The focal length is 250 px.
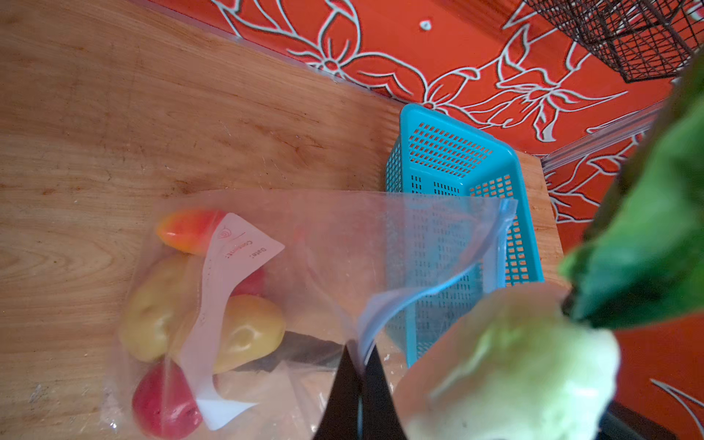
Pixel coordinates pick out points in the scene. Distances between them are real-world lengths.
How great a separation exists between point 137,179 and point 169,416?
23.5 centimetres

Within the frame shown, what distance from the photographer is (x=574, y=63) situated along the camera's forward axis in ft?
1.531

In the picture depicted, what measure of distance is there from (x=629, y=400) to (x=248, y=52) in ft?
3.348

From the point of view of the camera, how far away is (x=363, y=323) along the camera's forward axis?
9.3 centimetres

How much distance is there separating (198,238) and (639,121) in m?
0.919

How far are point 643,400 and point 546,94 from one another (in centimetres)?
65.4

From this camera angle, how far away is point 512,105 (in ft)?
1.848

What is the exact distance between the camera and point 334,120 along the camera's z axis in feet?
1.430

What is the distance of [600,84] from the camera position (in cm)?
50.8

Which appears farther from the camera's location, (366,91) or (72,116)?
(366,91)

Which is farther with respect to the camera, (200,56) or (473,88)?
(473,88)

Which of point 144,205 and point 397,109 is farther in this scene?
point 397,109

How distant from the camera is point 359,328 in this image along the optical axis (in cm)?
9.1

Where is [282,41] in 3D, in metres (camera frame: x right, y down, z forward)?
(-0.131, -0.276, 0.429)

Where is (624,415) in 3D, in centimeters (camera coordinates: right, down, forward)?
(11.3, 8.1, 10.5)

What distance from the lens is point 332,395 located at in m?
0.068

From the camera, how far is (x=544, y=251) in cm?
59.3

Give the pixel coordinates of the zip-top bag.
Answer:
(323, 235)
